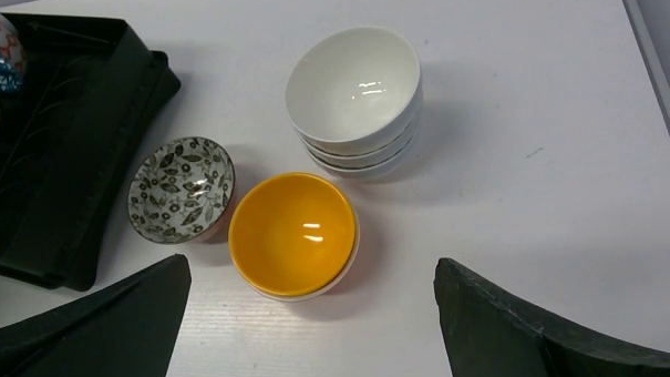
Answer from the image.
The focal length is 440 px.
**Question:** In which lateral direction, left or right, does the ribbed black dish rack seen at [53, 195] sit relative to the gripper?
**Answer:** left

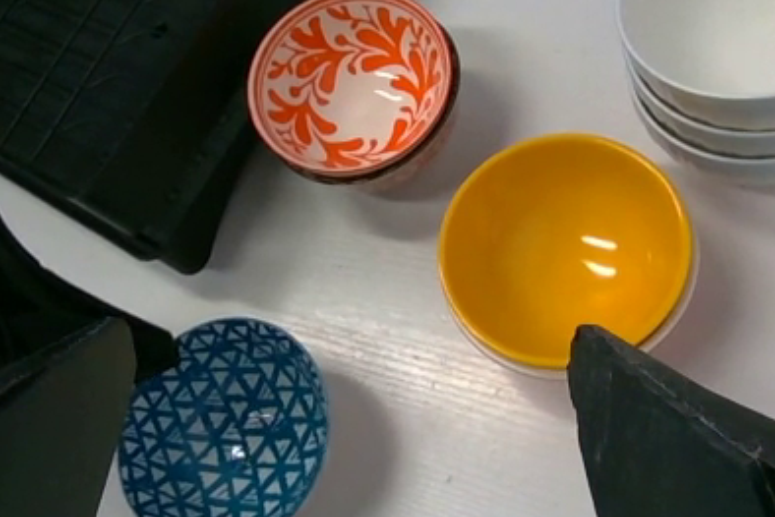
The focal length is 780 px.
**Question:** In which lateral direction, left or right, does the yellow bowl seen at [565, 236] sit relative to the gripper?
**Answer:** right

